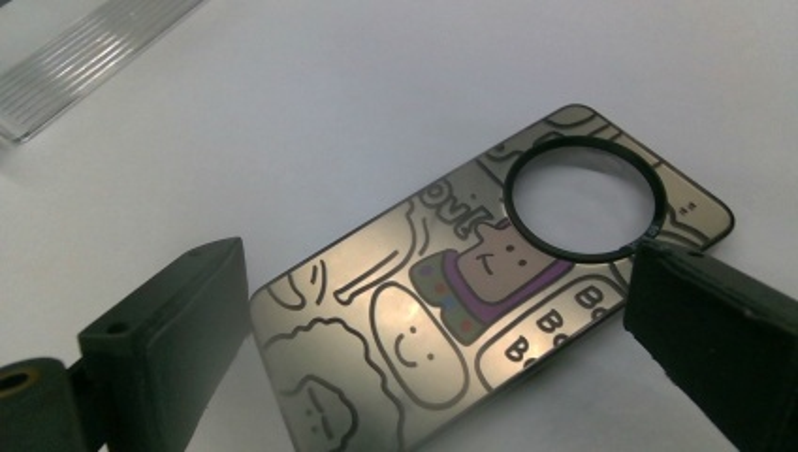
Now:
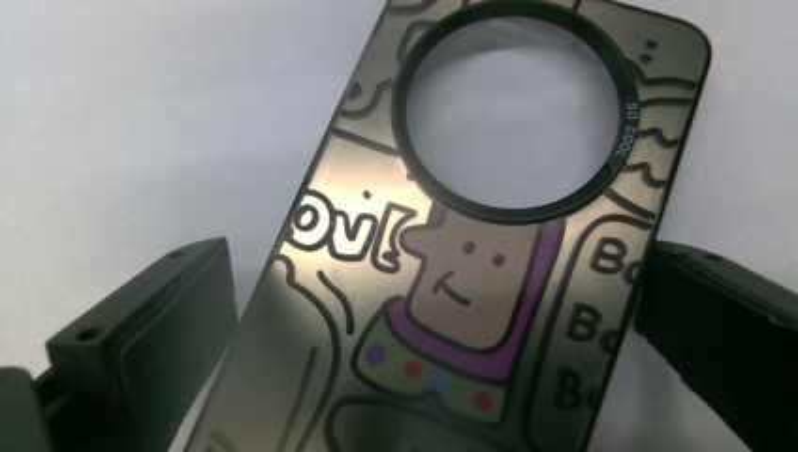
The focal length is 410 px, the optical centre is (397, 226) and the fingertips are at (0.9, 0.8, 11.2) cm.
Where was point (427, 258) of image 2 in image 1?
[484, 241]
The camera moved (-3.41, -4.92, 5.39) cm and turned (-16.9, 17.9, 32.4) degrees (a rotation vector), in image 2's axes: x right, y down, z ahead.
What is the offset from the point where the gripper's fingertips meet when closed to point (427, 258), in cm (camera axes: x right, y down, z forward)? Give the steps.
Match in image 1: (484, 241)
Lens distortion: small
Corrected for the turn = (484, 241) rotated by (16.9, -17.9, -32.4) degrees = (321, 109)
Shift in y = 109 - 258 = -149 px
Pixels from centre = 109 - 226 = -117 px
Depth = (focal length × move down - pixels from centre × move ahead) / shift = (410 × (-4.92) - (-117) × 5.39) / (-149) = (-2017.2 - (-630.63)) / (-149) = -1386.57 / (-149) = 9.3 cm
Right of the camera = (x - centre x) × depth / focal length = (427 - 397) × 9.3 / 410 = 0.7 cm
Down from the camera = (y - centre y) × depth / focal length = (258 - 226) × 9.3 / 410 = 0.7 cm
Offset = (right, down, depth) - fingertips = (0.7, 0.7, 9.3) - (0.9, 0.8, 11.2) = (-0.2, -0.1, -1.9) cm
Would closing now pinch that exact spot? yes
